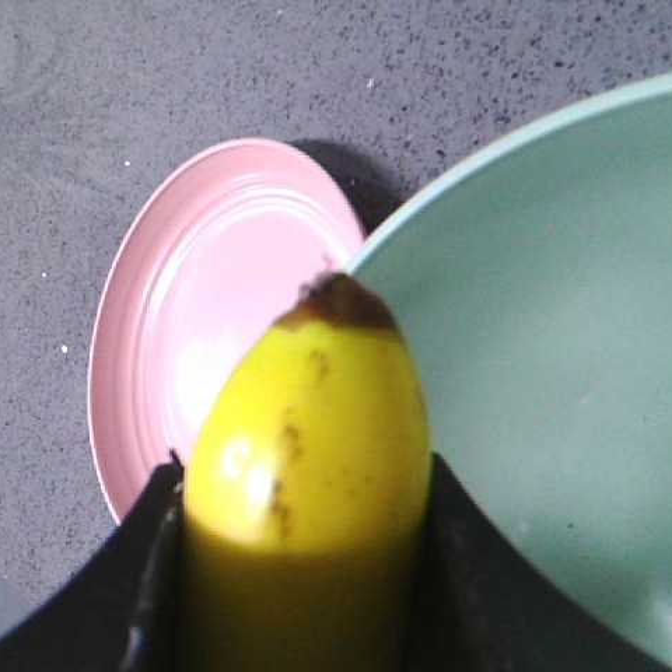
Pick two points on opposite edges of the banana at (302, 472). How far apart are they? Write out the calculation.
Physical size ≈ 3.3 cm
Edge pixels: (186, 469), (429, 477)
Size in the image = √((429 - 186)² + (477 - 469)²) = 243 px
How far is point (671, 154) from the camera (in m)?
0.127
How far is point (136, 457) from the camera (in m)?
0.357
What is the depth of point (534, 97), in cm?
24.1
